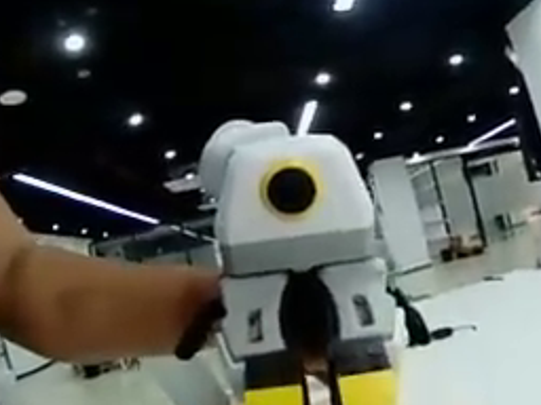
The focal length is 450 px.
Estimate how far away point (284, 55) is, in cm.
352.2
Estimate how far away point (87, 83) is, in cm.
314.1
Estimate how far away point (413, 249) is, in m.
5.570
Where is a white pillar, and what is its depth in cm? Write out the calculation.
Position in the image: (389, 180)
Edges: (386, 159), (410, 268)
Span in the image = sqrt((410 - 386)^2 + (268 - 159)^2) = 112 px
True span ≈ 142.8 cm
Depth = focal length * true span / span in the image = 450 * 142.8 / 112 = 573.8 cm
